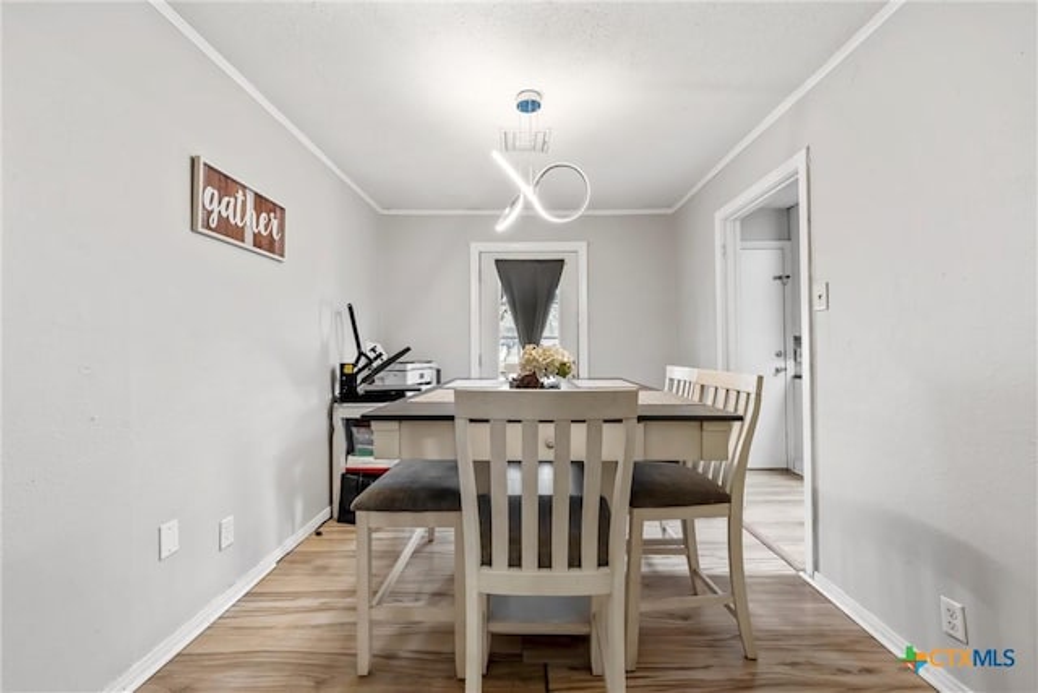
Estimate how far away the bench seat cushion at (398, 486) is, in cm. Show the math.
Edges: (352, 502), (460, 502)
Actual span ≈ 33.5 cm
Apparent span = 460 − 352 = 108 px
Focal length ≈ 500 px
Distance = focal length × actual span ÷ apparent span = 500 × 33.5 ÷ 108 = 155.1 cm
